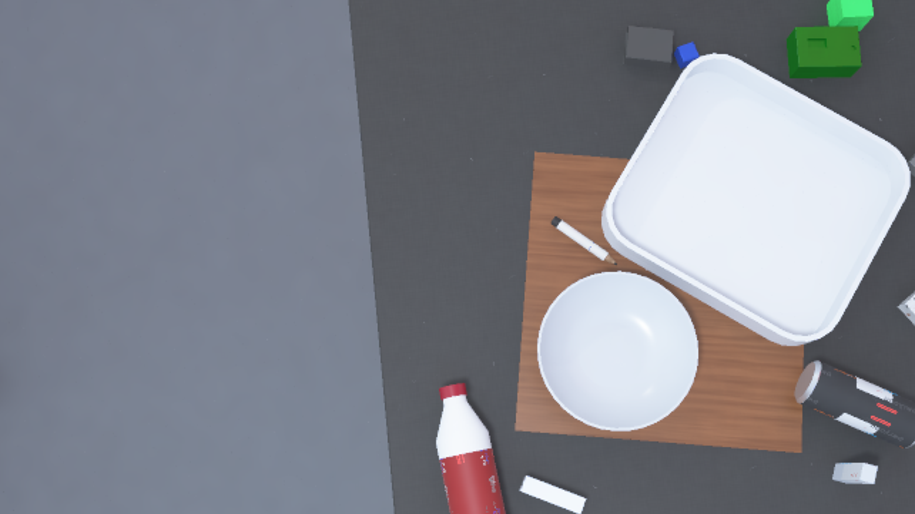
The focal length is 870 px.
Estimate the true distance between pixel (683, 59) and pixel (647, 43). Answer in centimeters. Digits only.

4.7

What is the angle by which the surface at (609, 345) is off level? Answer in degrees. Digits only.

0

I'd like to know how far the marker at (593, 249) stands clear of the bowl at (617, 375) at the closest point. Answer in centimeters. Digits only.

3.3

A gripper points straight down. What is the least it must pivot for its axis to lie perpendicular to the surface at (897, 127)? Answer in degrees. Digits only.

0

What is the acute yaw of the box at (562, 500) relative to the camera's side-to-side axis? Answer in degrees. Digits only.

21

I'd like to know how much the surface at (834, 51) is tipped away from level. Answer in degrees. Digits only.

1

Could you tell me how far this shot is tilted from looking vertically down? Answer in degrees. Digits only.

14

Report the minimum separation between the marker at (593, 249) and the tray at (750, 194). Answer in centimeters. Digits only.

1.0

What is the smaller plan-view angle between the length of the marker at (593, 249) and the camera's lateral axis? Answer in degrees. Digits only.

36

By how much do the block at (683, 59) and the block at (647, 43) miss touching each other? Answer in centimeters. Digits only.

0.6

